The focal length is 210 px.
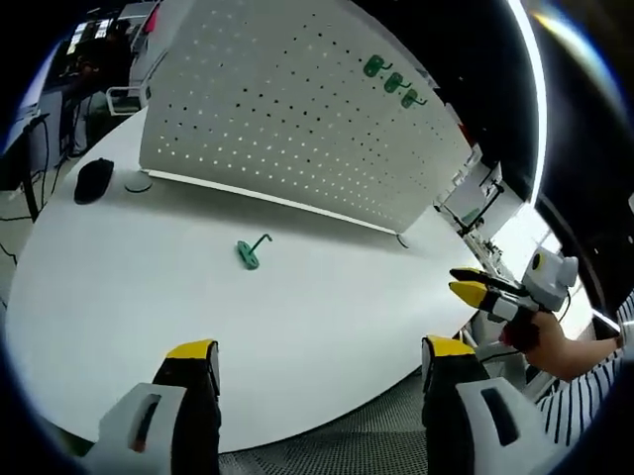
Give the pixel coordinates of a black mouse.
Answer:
(93, 180)

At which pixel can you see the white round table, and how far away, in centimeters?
(327,307), 28.7 centimeters

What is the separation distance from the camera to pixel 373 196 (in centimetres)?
47.9

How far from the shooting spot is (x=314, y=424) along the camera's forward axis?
0.157 meters

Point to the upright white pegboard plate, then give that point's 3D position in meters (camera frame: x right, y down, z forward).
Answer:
[287, 119], at (-0.049, -0.196, 0.286)

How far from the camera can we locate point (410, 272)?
1.680 ft

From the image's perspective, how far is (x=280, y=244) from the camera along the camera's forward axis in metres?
0.328

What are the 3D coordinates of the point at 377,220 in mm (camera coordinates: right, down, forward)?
(161, -64, 554)

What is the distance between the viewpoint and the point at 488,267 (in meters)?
2.423

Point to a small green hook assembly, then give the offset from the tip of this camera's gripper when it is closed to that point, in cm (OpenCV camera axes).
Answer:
[251,252], offset (-8.7, -3.8, 14.3)

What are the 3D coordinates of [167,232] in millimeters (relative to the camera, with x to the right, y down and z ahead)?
(-198, -15, 224)

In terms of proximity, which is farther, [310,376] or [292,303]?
[292,303]

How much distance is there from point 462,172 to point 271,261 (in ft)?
16.199

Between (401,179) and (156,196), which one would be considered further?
(401,179)

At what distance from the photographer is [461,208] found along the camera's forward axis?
405.8cm

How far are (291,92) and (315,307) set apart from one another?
316mm

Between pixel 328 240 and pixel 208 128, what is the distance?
297 millimetres

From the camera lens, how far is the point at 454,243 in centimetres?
121.0

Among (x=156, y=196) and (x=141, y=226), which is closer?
(x=141, y=226)

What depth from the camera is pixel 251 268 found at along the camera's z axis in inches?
10.35

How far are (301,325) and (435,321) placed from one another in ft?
1.143
